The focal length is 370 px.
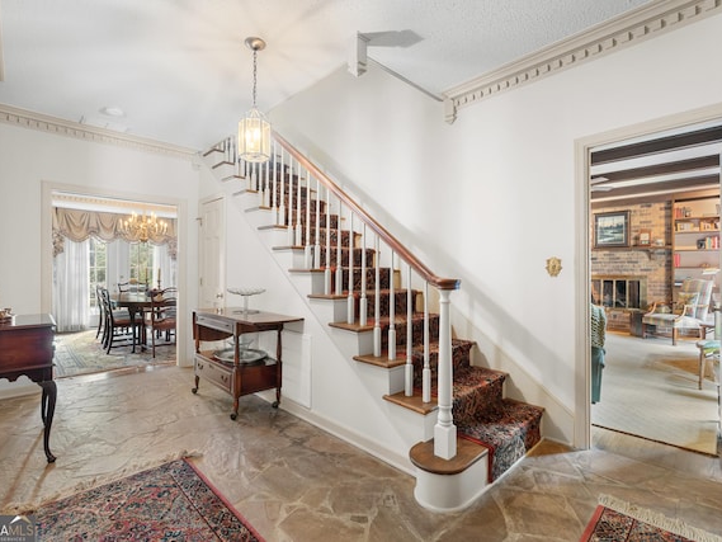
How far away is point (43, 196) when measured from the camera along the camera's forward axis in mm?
4042

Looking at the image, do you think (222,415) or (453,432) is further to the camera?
(222,415)

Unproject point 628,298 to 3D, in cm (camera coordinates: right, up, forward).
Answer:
(522, -54, 720)

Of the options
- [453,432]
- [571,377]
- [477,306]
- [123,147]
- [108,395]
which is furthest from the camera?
[123,147]

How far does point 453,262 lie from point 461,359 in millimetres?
850

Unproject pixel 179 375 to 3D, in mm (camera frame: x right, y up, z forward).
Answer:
(-2241, -1285, 4555)

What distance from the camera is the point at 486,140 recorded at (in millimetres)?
3044

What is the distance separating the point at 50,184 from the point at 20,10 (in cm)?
228

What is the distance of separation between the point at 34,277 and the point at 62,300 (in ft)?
15.8

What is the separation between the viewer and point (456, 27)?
7.74 feet

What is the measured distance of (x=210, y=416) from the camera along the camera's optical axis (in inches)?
128

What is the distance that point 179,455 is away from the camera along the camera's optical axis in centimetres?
257

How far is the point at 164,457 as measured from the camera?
2.55 metres

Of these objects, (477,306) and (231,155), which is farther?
(231,155)

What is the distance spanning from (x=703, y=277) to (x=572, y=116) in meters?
6.22

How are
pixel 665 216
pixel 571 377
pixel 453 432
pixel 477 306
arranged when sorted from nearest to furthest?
pixel 453 432 → pixel 571 377 → pixel 477 306 → pixel 665 216

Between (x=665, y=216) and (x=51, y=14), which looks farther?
(x=665, y=216)

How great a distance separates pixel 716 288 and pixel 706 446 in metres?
5.28

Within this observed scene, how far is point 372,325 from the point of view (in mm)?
2750

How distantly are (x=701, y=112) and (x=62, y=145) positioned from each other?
5.73 m

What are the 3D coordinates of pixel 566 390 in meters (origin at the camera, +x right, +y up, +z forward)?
(1.47, -0.85, 2.64)

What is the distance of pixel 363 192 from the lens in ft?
13.6

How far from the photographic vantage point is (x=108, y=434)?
2.91m
